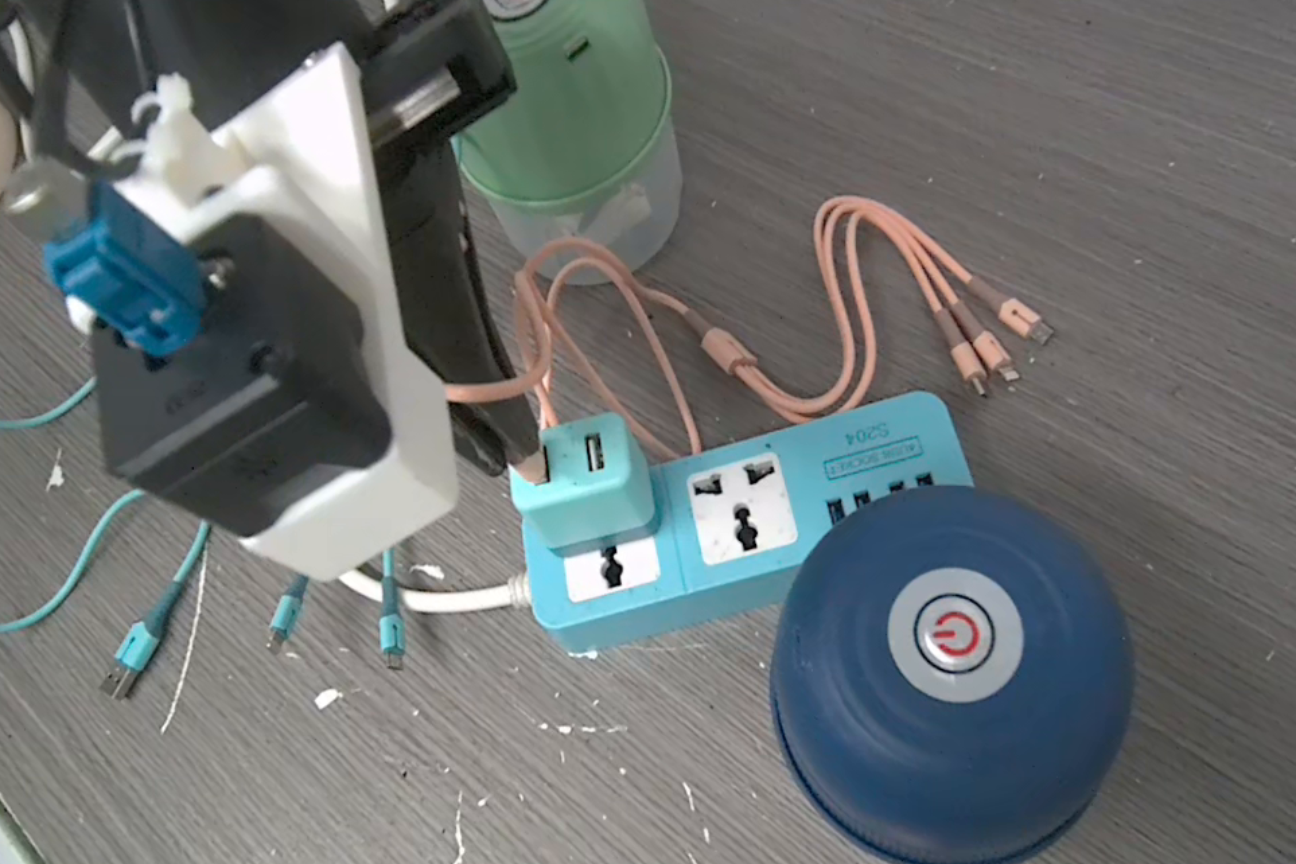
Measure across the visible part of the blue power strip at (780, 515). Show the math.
True size ≈ 15.5 cm
Opposite edges: (531, 587), (965, 462)
Size in the image = √((965 - 531)² + (587 - 462)²) = 452 px
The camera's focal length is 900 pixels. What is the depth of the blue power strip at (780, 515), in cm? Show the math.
Depth = focal length × true size / size in the image = 900 × 15.5 / 452 = 30.9 cm
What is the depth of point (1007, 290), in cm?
36.2
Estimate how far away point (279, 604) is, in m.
0.378
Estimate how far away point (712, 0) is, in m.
0.455
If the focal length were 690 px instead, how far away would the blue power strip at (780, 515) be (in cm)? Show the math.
Depth = focal length × true size / size in the image = 690 × 15.5 / 452 = 23.7 cm
